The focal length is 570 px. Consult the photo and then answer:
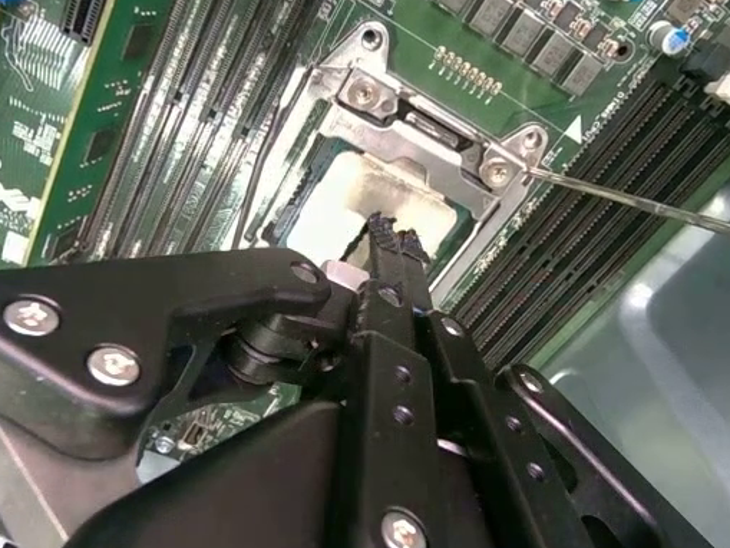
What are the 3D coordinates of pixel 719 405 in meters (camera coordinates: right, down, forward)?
(0.097, 0.036, 0.156)

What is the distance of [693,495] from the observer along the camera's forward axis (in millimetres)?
150

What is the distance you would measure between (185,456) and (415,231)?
5.91 inches

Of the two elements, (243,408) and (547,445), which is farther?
(243,408)

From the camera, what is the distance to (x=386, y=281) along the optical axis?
0.439 ft

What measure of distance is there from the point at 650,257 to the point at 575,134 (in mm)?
55

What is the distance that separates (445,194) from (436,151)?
13mm

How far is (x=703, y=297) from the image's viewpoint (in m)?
0.178

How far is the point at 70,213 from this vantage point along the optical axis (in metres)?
0.158

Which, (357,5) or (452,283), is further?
(452,283)

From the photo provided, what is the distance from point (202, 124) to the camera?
0.164 m

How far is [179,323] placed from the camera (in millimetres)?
84

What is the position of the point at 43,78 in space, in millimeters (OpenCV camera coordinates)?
(-90, -55, 157)

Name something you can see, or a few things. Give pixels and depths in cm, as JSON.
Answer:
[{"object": "locking lever", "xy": [663, 211], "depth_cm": 18.2}]

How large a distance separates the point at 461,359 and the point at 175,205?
0.354ft

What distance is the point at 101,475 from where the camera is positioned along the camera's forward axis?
2.56 inches

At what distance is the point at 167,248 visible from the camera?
0.607 ft

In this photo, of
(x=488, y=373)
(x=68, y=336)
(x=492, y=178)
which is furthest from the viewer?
(x=492, y=178)
